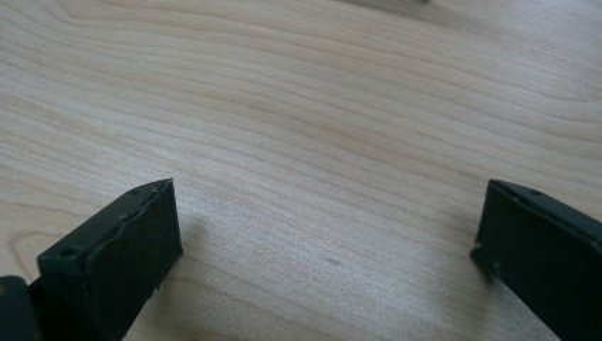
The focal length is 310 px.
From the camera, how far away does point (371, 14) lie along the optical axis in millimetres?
150

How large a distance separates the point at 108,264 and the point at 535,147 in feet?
0.466

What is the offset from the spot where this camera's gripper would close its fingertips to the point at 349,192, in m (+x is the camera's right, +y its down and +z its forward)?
(0.008, 0.001, -0.004)

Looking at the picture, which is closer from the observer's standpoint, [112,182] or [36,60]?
[112,182]

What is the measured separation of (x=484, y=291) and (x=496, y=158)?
0.049 m

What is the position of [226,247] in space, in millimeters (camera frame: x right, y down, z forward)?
(-24, 25, 99)

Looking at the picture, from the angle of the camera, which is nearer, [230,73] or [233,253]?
[233,253]

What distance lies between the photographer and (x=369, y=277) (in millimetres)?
96

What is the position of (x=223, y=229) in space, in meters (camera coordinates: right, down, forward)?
(-0.025, 0.020, 0.102)

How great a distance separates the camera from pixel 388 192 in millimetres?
108

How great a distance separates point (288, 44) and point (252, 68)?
0.85 inches

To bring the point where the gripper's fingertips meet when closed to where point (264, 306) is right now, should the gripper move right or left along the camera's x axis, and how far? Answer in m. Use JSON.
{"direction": "left", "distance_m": 0.019}

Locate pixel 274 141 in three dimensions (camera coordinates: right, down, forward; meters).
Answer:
(-0.010, -0.011, 0.117)

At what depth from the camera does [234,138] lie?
0.117 meters

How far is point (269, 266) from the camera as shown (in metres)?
0.097

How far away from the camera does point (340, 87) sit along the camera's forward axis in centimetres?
12.9

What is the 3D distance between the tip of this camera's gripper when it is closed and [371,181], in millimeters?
17

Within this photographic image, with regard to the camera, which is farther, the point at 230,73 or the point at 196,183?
the point at 230,73

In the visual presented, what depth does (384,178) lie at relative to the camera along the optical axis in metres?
0.111

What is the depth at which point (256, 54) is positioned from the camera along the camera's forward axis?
0.137m

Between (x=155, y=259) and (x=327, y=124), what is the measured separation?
0.251 ft

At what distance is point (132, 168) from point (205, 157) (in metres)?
0.026

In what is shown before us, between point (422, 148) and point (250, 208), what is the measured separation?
67 millimetres

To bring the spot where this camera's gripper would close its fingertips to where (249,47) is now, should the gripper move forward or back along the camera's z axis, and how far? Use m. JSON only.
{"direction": "forward", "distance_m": 0.026}

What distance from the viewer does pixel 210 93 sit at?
12.7 cm
